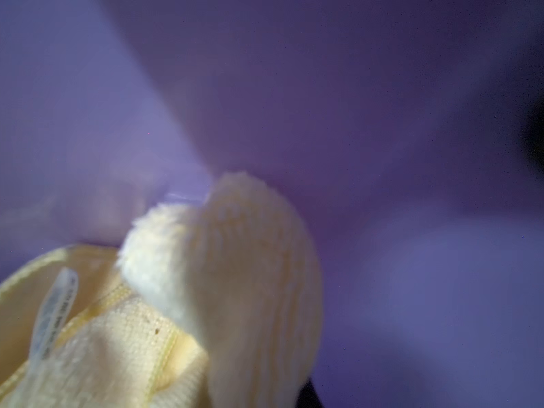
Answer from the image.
> How far is the spot at (70,313) located from the spot at (67,284) (cm)?
approx. 1.2 cm
> What depth would a depth sensor at the camera report for the spot at (55,285) (cm)?
approx. 9.6 cm
> Tell me how far into the scene the spot at (137,343) sits, measured from the camera. Give it in cm.
approx. 9.0 cm
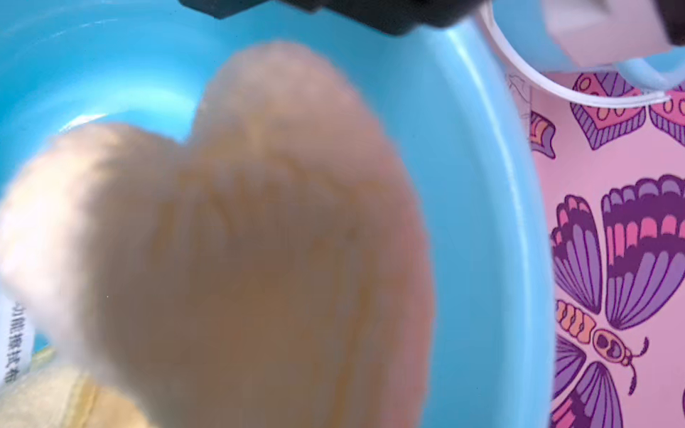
> How far is the spot at (680,249) located from the spot at (553,223) (cm)?
approx. 12.2 cm
> What depth would a depth sensor at the camera report for the spot at (680,249) (cm)?
approx. 54.3 cm
> Tell me how far into the scene the spot at (460,204) sits, measured from the camera. Give it in cm.
approx. 13.1 cm
